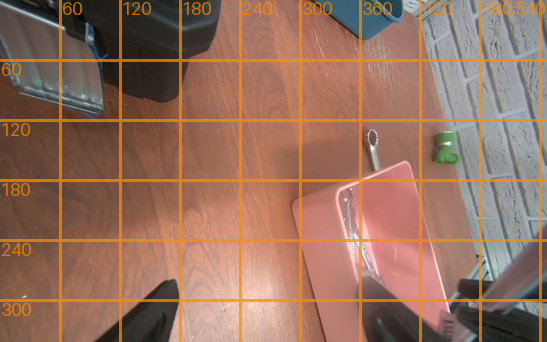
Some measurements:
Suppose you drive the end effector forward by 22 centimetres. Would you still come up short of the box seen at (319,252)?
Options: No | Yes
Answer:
No
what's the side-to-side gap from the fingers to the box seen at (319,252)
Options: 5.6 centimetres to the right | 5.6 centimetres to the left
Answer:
5.6 centimetres to the right
